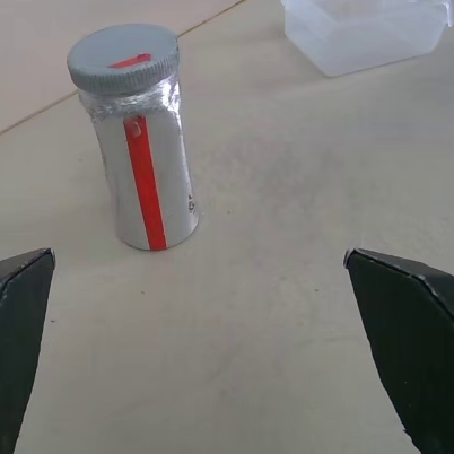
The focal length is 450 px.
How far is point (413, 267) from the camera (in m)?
0.082
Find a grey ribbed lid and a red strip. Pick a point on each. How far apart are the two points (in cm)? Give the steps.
Grey ribbed lid: at (145, 50), depth ≈ 18.6 cm
Red strip: at (134, 127), depth ≈ 19.7 cm
Gap across the image ≈ 3.0 cm
Depth gap = 19.7 - 18.6 = 1.1 cm
Total distance = √(gap across the image² + depth gap²) = √(3.0² + 1.1²) = 3.2 cm
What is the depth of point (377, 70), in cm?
33.1
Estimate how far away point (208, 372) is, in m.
0.193
